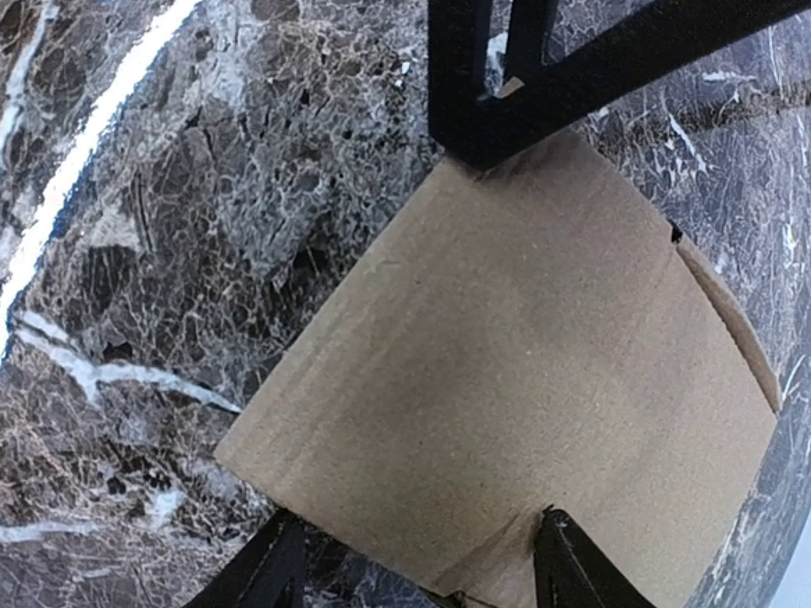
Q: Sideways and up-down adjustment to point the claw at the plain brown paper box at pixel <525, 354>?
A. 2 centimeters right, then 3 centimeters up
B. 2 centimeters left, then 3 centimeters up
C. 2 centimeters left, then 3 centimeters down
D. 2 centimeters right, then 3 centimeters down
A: A.
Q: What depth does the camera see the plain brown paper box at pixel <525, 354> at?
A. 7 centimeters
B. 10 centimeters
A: B.
